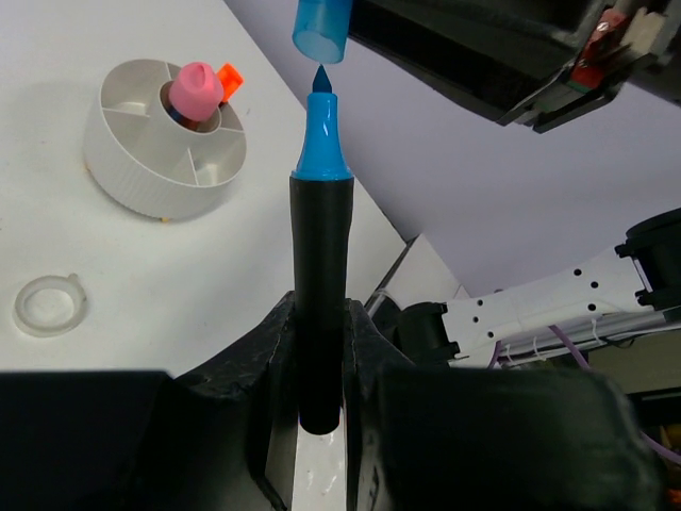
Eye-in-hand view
[request] Let me know the depth of point (223, 38). Report lengths in cm. A rough figure will do. Just the number.
[reply] 65
[request] Is point (319, 240) out past 8.4 centimetres from the camera?
[reply] Yes.
[request] From the camera's point of view, which is nearer: point (415, 89) or point (114, 218)?
[reply] point (114, 218)
[request] does point (381, 293) exceed 40 centimetres in distance from the camera
[reply] Yes.
[request] What's the distance from my viewpoint to point (153, 103) in cm? A rough figure will do. Just the number.
[reply] 38
[request] how far away is point (110, 101) from the camera in this shot
Report lengths in cm. A rough figure will do. Just the number.
[reply] 40
[request] Find the distance between point (381, 293) and point (114, 218). Report lengths in cm. A rough figure will do. Just the number.
[reply] 39
